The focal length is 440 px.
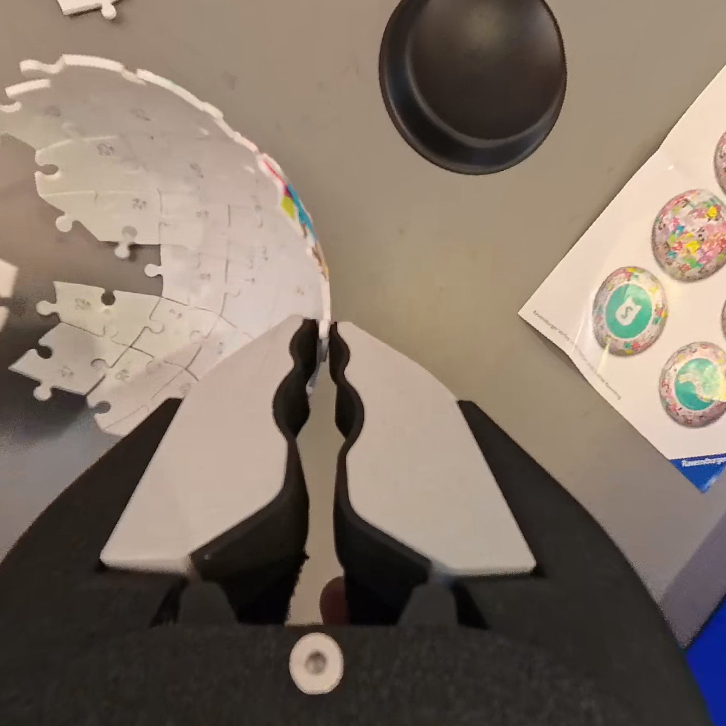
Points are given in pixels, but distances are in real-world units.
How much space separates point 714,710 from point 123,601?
1.003 feet

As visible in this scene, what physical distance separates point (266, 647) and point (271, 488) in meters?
0.026

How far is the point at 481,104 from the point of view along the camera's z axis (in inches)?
7.84

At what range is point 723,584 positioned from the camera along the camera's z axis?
266 millimetres

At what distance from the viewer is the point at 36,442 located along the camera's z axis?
7.01 inches

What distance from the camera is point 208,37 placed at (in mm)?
182

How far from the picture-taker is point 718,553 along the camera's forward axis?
0.863ft

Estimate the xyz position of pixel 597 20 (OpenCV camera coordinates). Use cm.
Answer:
(11.0, -16.5, 22.2)

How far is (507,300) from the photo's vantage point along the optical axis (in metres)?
0.224

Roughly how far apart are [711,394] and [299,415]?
0.251m

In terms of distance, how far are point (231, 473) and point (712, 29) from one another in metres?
0.314

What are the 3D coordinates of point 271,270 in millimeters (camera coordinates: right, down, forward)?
(-34, -34, 156)

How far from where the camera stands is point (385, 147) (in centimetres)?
20.4

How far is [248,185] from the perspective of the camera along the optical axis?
0.136 meters

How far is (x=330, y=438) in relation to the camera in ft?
0.685

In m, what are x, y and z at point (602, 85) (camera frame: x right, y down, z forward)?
(0.114, -0.135, 0.226)

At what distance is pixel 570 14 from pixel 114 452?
0.272 m

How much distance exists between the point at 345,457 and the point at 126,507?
38mm
